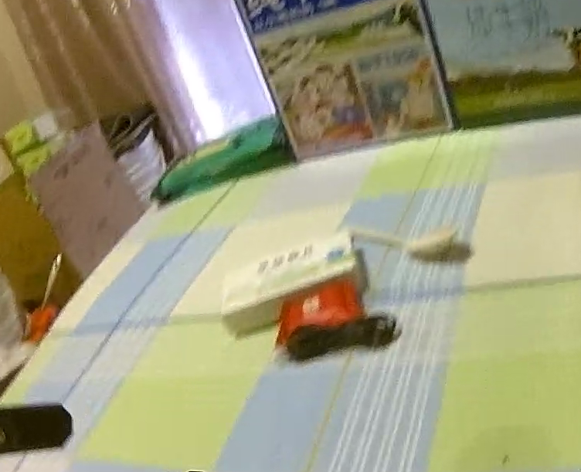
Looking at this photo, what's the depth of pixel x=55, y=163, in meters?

Estimated at 1.298 m.

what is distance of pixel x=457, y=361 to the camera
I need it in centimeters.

Depth: 35.2 cm.

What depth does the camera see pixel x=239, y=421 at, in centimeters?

Its depth is about 38.4 cm.

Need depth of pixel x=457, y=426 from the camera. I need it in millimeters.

The camera is 306 mm from pixel x=457, y=426.

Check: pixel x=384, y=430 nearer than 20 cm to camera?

no

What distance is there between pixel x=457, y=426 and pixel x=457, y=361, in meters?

Best guess: 0.056 m.

